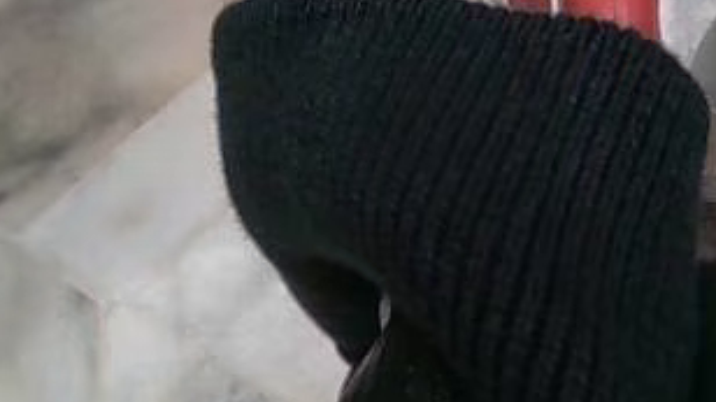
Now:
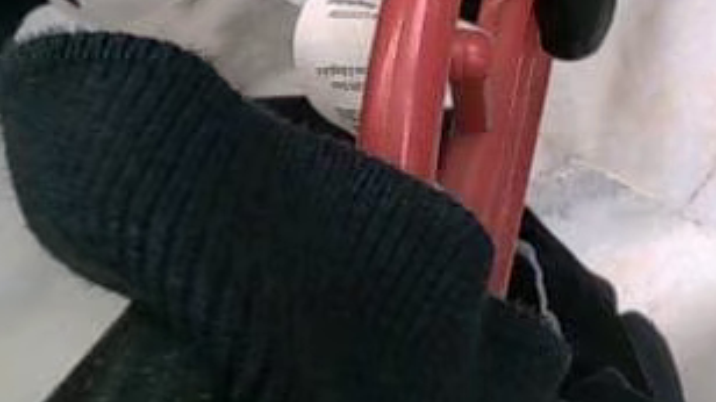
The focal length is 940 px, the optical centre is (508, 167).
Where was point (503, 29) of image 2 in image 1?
moved
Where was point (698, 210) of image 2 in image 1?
hidden
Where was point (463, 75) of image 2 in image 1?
moved
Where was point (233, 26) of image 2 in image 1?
out of view
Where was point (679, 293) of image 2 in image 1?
hidden
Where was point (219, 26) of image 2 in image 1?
out of view
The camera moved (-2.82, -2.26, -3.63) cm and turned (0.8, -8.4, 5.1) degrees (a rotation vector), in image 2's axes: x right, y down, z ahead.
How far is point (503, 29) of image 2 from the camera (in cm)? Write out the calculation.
Match in image 1: it moved, so can't triangulate
Estimated depth ≈ 15.9 cm
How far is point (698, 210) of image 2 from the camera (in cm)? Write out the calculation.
Match in image 1: hidden, so can't triangulate
Estimated depth ≈ 86.4 cm
